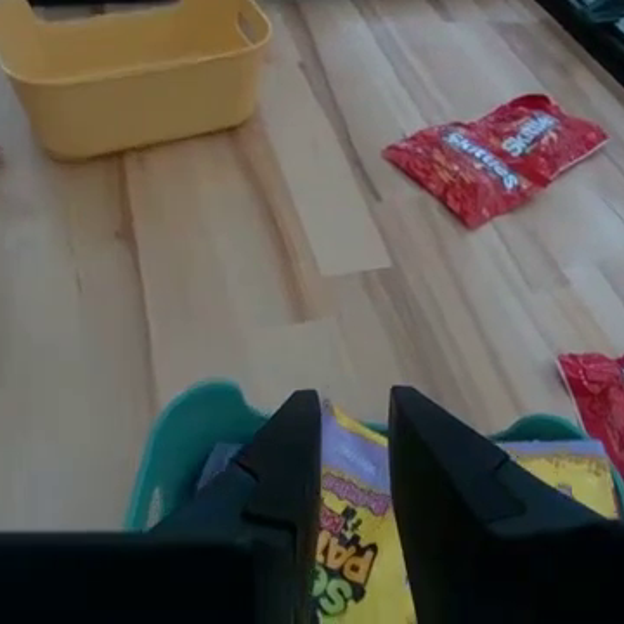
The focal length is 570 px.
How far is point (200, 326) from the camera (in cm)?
27.6
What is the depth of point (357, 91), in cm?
40.5
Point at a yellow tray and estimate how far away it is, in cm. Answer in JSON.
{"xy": [132, 78], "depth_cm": 29.9}
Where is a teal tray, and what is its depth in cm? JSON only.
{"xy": [205, 418], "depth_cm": 19.6}
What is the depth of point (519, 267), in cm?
31.6
